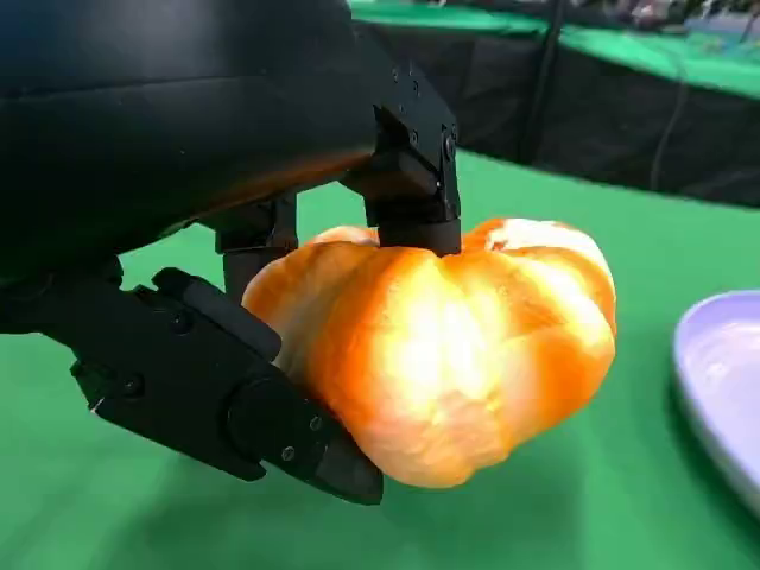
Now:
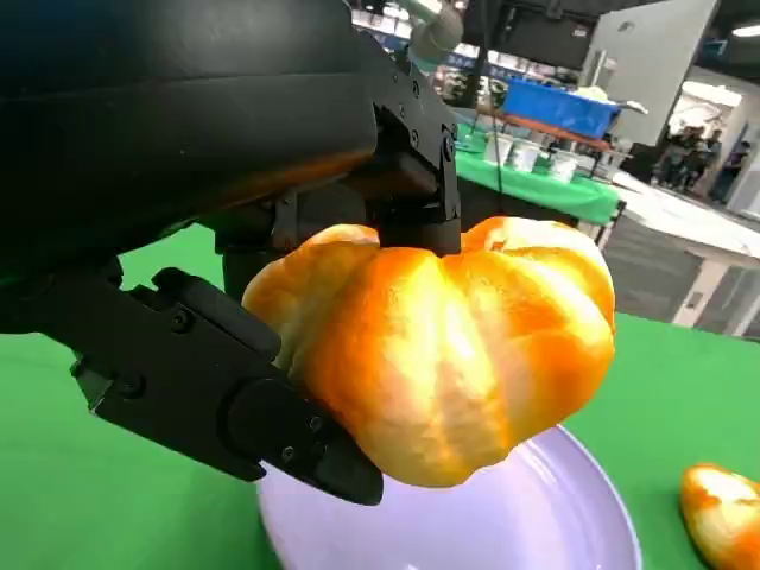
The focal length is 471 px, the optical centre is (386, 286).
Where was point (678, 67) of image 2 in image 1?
out of view
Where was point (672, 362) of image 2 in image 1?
out of view
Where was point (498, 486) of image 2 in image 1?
out of view
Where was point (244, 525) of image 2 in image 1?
[668, 465]
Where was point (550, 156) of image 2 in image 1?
out of view
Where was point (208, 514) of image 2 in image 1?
[623, 447]
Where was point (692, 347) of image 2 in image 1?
out of view
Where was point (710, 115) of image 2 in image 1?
out of view
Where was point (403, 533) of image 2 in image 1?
out of view
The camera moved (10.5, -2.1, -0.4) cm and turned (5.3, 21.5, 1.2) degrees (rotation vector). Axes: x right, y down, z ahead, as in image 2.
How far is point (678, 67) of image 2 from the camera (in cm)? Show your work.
Same point in image 1: out of view, so can't triangulate
Estimated depth ≈ 112.8 cm
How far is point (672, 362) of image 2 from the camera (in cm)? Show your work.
Same point in image 1: out of view, so can't triangulate
Estimated depth ≈ 48.6 cm
